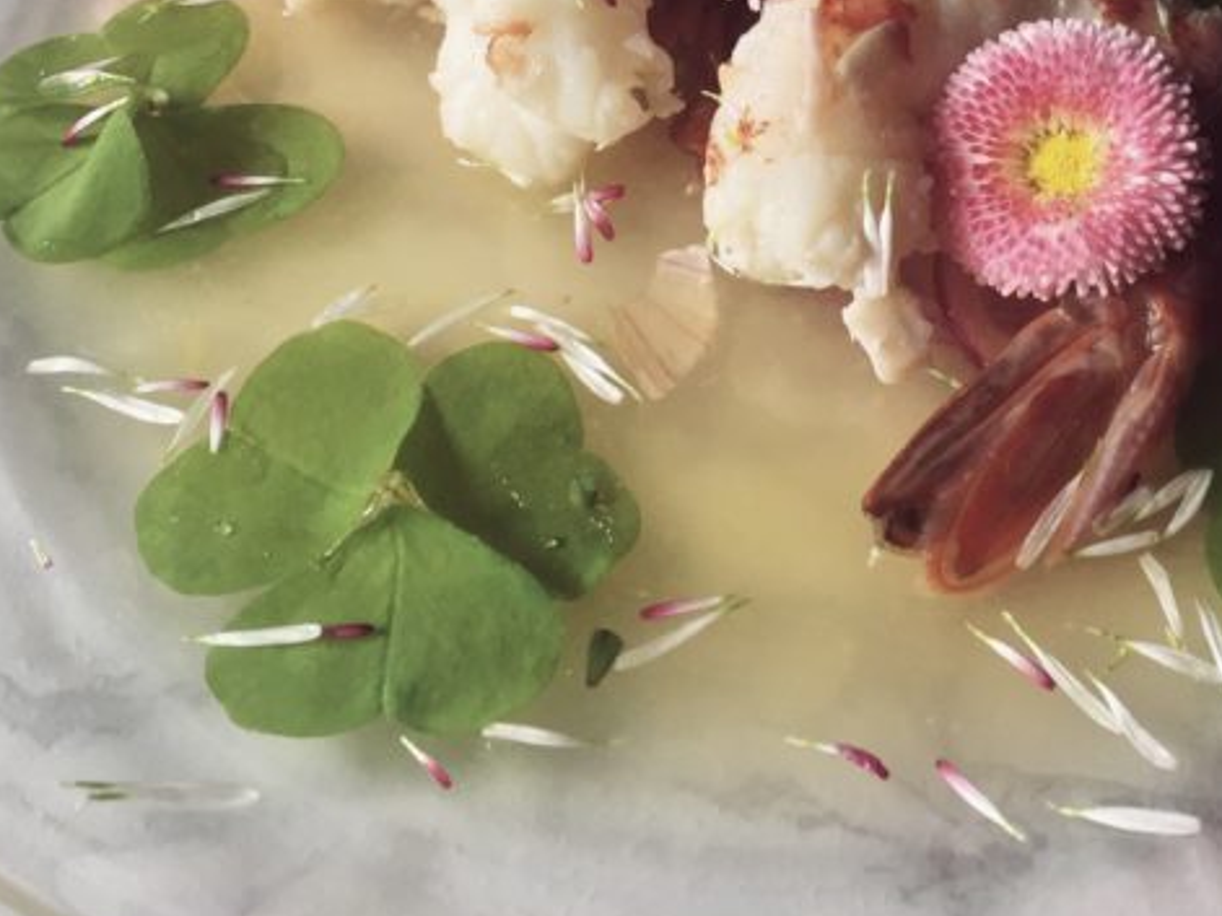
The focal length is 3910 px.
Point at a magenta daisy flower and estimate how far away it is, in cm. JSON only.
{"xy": [1067, 159], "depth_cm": 39.7}
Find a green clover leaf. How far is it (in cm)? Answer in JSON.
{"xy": [387, 533], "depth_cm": 38.4}
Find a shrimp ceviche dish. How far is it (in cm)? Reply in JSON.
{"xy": [805, 211], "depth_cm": 39.5}
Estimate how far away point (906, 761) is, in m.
0.372
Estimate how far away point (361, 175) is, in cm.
42.6
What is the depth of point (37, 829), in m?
0.365
